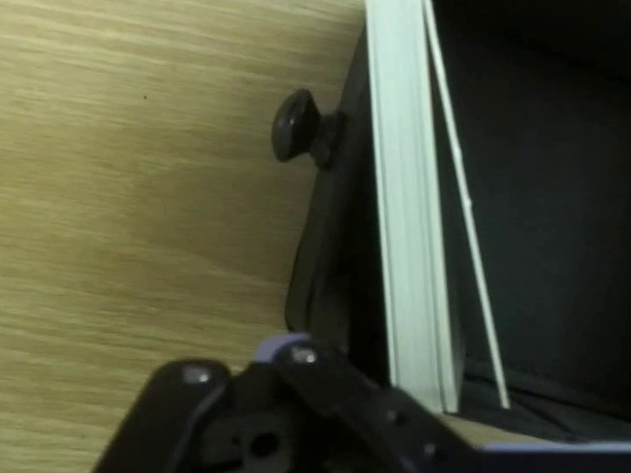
Question: Let me know the depth of the surface at <244, 159>. In centimetres, please. Round it.
Answer: approximately 24 centimetres

Question: Let me know the depth of the surface at <338, 1>. In centimetres, please. Round it.
Answer: approximately 24 centimetres

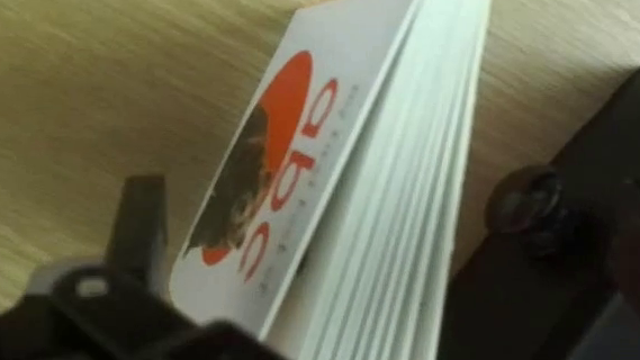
Question: Let me know the depth of the surface at <144, 228>. In centimetres, please. Round it.
Answer: approximately 13 centimetres

Question: Let me know the depth of the surface at <580, 35>. In centimetres, please. Round it.
Answer: approximately 27 centimetres

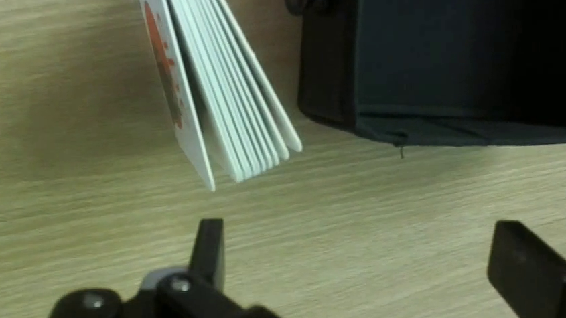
Question: Let me know the depth of the surface at <59, 75>. In centimetres, please. Round it.
Answer: approximately 25 centimetres

Question: Let me know the depth of the surface at <40, 62>. In centimetres, please. Round it.
Answer: approximately 25 centimetres

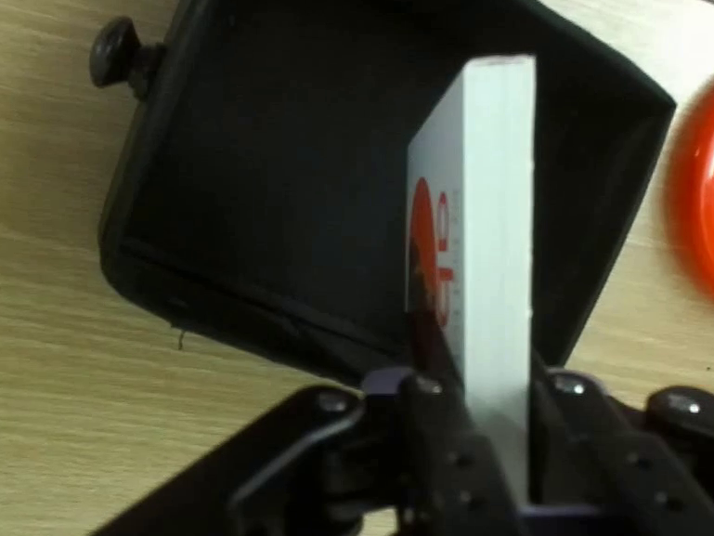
Question: Let me know the depth of the surface at <601, 321>. In centimetres, please. Round it.
Answer: approximately 34 centimetres

Question: Let me know the depth of the surface at <15, 121>. In centimetres, please. Round it.
Answer: approximately 24 centimetres

